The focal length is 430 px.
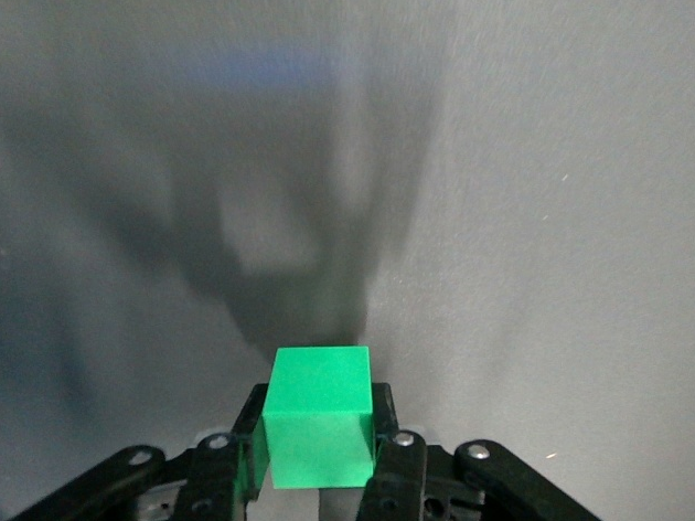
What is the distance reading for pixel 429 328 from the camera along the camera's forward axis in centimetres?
17.6

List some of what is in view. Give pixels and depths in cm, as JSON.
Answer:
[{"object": "green cube", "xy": [319, 413], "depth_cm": 13.0}]

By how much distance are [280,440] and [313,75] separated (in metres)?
0.114

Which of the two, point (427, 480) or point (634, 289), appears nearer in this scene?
point (427, 480)

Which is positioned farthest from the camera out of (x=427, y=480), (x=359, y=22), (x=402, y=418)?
(x=402, y=418)

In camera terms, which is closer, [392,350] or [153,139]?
[153,139]

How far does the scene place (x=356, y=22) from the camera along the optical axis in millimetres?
126

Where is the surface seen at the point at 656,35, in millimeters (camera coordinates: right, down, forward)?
(95, -69, 131)

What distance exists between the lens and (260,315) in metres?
0.169

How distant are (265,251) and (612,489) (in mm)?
228

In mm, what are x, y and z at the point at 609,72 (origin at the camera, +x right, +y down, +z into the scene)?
(83, -60, 135)

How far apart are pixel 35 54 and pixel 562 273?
19.2cm

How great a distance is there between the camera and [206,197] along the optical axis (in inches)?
5.78

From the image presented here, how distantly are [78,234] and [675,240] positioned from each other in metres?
0.222

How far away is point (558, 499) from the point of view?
9.1cm

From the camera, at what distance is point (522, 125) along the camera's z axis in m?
0.141

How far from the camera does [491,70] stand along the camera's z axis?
133 millimetres

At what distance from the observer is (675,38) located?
0.131m
